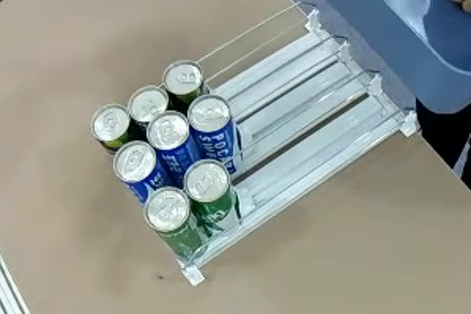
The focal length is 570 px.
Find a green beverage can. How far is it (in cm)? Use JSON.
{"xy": [169, 215], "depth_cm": 61.0}
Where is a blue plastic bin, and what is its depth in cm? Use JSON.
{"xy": [435, 70], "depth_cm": 54.3}
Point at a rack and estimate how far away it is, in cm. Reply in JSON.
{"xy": [309, 109], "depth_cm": 81.3}
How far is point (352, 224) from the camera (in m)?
0.753
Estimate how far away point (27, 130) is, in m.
0.812
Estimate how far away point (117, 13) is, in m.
0.892
